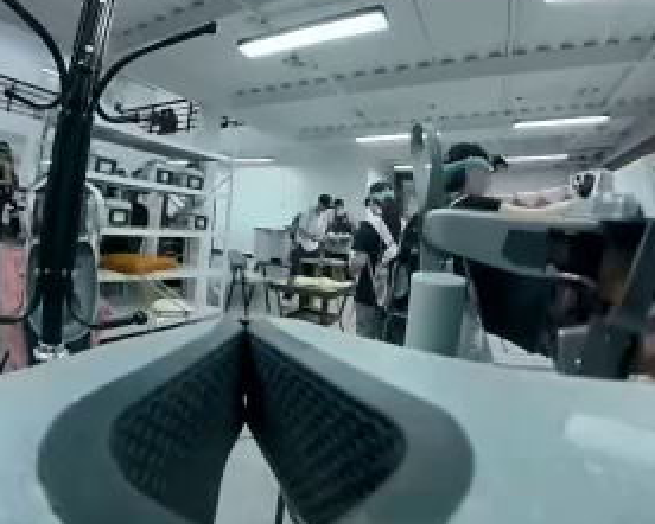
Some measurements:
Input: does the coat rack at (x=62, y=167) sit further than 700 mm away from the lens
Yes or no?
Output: No.
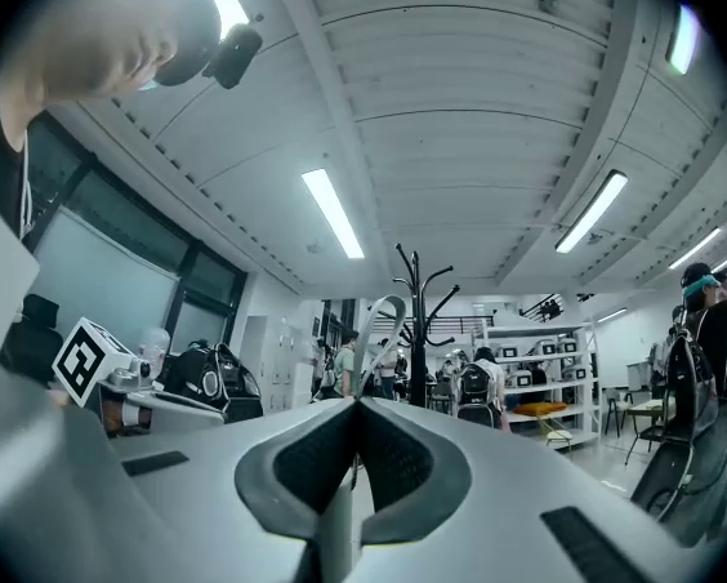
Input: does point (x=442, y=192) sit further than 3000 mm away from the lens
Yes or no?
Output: No.
